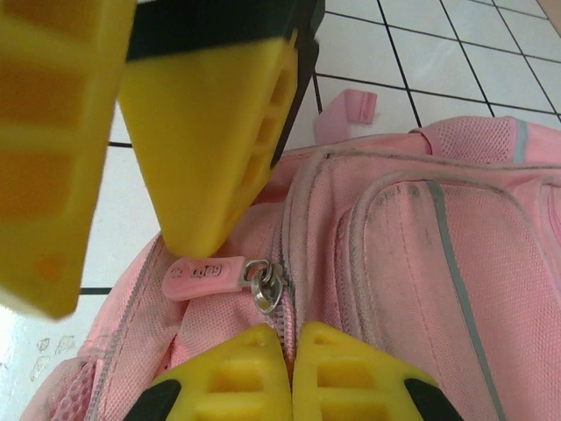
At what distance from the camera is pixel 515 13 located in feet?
1.604

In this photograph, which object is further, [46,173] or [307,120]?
[307,120]

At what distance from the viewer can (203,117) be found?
0.086 metres

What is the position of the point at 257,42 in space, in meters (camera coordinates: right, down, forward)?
(-0.005, -0.038, 0.077)

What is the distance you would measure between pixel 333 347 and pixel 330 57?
31.8 cm

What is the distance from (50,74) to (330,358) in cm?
6.7

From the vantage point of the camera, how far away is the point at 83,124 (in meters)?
0.048

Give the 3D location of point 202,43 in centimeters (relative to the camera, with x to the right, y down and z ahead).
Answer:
(-1.8, -4.0, 8.1)

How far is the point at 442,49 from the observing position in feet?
1.296

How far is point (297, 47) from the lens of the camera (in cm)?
8.8

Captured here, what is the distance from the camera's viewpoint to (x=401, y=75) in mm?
351

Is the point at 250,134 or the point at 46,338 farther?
the point at 46,338

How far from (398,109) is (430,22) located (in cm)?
17.7

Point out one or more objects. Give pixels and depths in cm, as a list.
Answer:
- metal zip slider [265,285]: 10.4 cm

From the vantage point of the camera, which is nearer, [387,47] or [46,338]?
[46,338]

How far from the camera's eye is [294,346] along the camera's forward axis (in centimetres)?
7.7

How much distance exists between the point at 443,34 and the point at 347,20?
0.131 m

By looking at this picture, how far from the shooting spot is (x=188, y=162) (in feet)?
0.301
